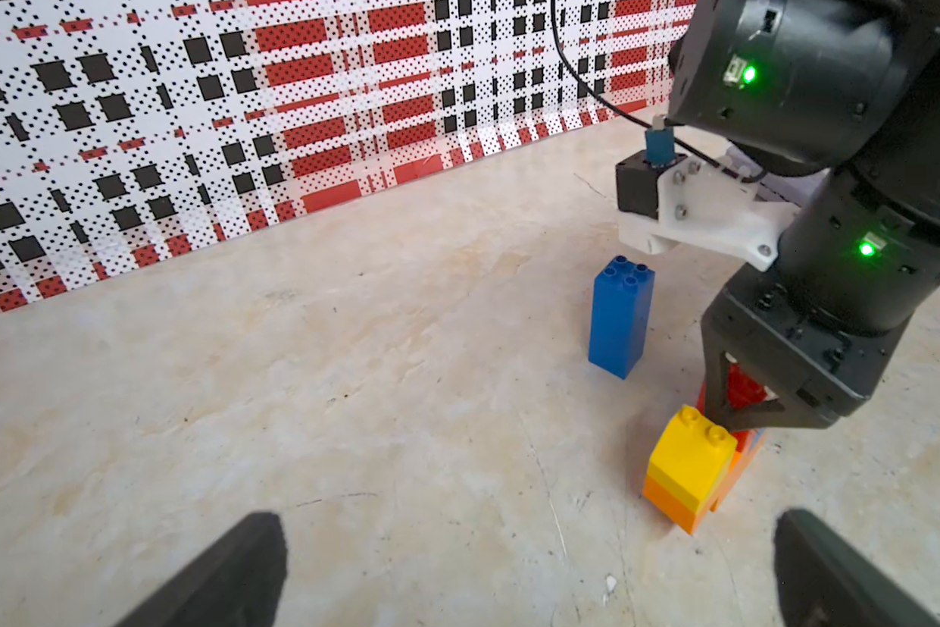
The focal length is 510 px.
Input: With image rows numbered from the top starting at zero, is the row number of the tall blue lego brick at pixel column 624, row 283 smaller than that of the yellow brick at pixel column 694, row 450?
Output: yes
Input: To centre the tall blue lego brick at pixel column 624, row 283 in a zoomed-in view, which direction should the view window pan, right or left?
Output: right
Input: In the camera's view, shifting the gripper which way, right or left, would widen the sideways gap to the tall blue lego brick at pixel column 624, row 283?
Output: left
